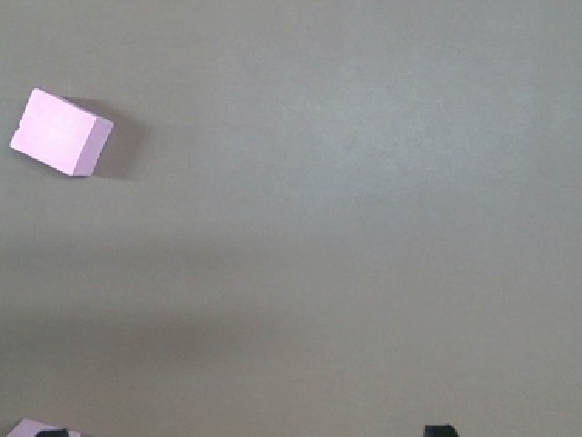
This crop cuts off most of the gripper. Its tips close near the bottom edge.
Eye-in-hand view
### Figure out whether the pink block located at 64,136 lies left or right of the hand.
left

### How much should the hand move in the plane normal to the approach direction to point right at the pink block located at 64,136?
left 190mm; up 88mm

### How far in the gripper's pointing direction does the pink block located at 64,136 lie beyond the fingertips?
393mm

